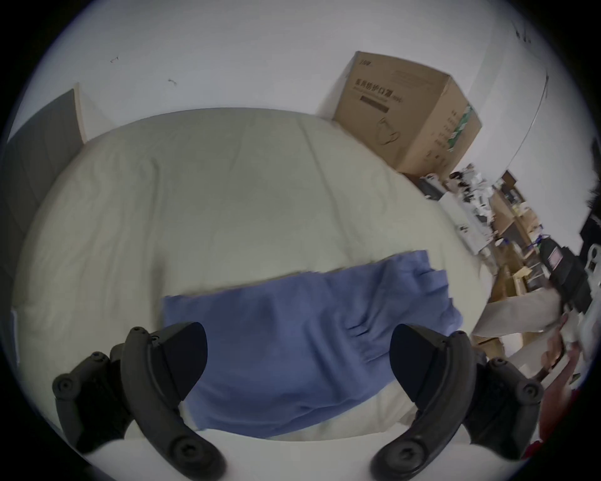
Prompt: From the camera, how far is pixel (327, 138)?
Response: About 63.4 cm.

Prompt: how about pixel (337, 217), is it farther than 17 cm from the camera
Yes or no?
Response: Yes.

Prompt: What is the Euclidean distance between pixel (337, 217) and pixel (265, 126)?
Response: I'd say 49.3 cm.

Prompt: Is pixel (322, 248) nearer than 13 cm to the camera or not? Yes or no?
Response: No.

Prompt: What depth would a depth sensor at the camera report for pixel (386, 242)?
Response: About 33.9 cm.

Prompt: closest to cam between pixel (265, 126) and pixel (226, 382)?
Response: Pixel (226, 382) is nearer the lens.

